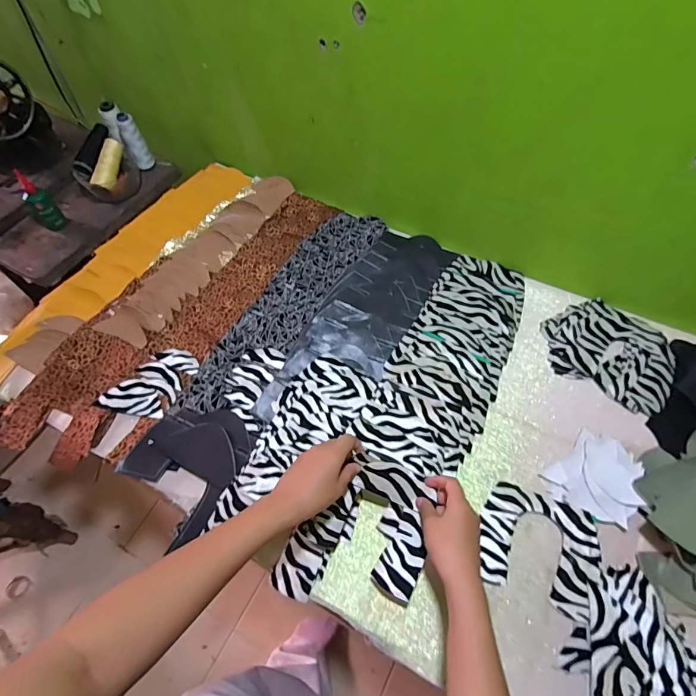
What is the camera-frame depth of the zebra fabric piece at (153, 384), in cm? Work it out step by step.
Edges: (114, 412), (191, 353)
Real span parallel to the image plane ≈ 14.9 cm
Span in the image = √((191 - 114)² + (412 - 353)²) = 97 px
Focal length ≈ 410 px
Depth = focal length × real span / span in the image = 410 × 14.9 / 97 = 63.0 cm
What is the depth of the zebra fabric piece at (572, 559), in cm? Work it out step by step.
Edges: (479, 523), (600, 575)
Real span parallel to the image plane ≈ 16.2 cm
Span in the image = √((600 - 479)² + (575 - 523)²) = 132 px
Depth = focal length × real span / span in the image = 410 × 16.2 / 132 = 50.3 cm
